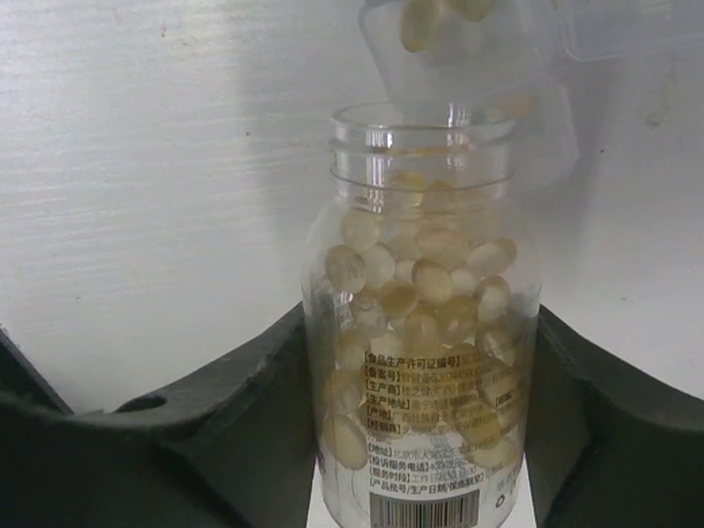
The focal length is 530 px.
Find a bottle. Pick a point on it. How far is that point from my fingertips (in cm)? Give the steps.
Where the fingertips would meet: at (422, 302), depth ≈ 14.9 cm
Bottle: at (420, 273), depth ≈ 9.3 cm
Ahead = object depth − fingertip depth = 9.3 − 14.9 = -5.6 cm
Right of the fingertips ≈ 0.0 cm
Down from the fingertips ≈ -1.2 cm
Total distance = √(ahead² + right² + down²) = √((-5.6)² + 0.0² + (-1.2)²) = 5.7 cm
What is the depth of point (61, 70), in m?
0.14
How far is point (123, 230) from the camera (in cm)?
17.1
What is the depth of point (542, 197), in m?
0.17
